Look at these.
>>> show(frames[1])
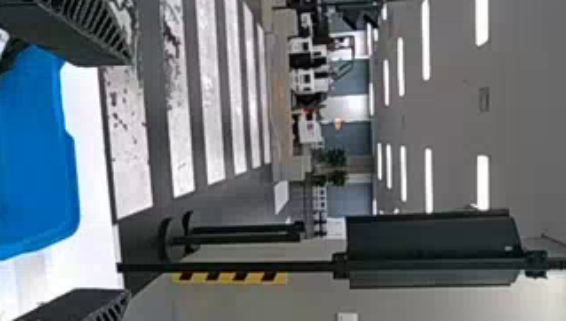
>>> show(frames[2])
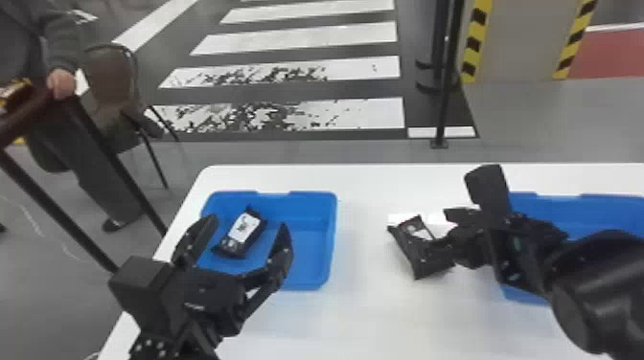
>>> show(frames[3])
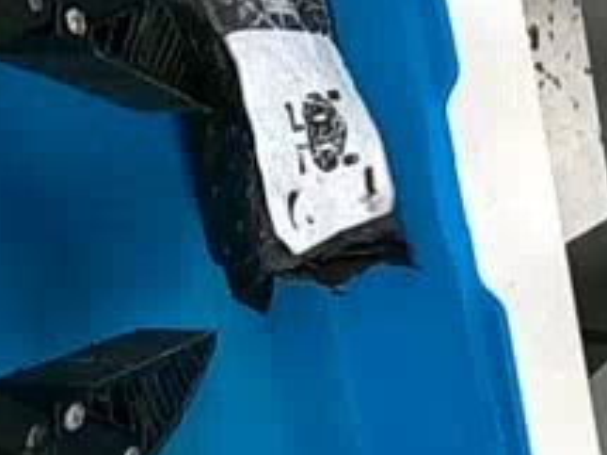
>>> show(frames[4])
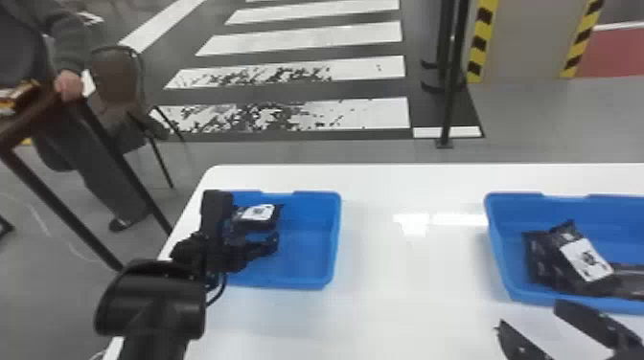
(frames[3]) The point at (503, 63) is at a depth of 0.4 m.
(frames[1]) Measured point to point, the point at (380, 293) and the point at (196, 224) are 1.5 m apart.
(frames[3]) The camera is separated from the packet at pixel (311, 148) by 0.2 m.
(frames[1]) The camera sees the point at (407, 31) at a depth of 7.9 m.
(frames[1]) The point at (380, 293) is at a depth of 2.4 m.
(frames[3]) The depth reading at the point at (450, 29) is 0.2 m.
